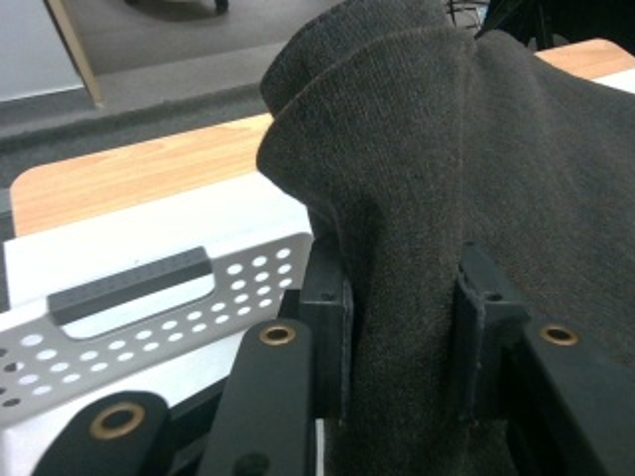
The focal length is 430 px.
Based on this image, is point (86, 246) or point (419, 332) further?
point (86, 246)

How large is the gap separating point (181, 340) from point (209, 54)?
1518 millimetres

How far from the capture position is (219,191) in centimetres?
38.1

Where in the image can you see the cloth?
[491, 199]

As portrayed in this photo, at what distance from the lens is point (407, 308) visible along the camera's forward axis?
0.083m

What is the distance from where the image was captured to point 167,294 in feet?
0.918

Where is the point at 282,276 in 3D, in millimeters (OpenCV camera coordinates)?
(-22, 25, 279)

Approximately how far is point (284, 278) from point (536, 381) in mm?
225

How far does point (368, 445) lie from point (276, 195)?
12.17 inches

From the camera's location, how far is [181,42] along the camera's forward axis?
161.6cm

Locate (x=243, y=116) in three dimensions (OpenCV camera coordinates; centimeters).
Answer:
(-23.4, -38.9, 140.2)

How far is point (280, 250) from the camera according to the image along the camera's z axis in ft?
0.856

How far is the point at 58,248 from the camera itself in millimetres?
338

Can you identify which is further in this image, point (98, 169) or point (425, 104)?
point (98, 169)

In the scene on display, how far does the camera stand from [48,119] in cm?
132.6

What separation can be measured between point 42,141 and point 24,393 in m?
1.292

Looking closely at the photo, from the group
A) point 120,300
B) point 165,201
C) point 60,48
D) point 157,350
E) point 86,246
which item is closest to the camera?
point 120,300

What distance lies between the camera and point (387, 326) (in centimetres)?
8.4
